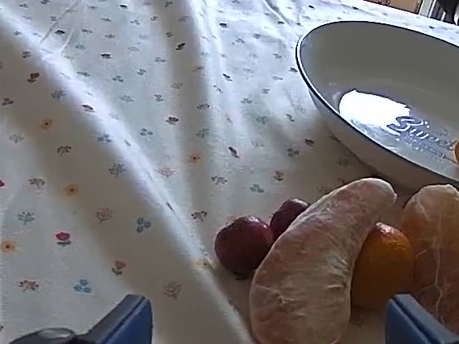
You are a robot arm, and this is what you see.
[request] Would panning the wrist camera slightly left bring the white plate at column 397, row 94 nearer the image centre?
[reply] No
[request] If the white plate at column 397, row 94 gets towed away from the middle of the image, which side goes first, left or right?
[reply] Right
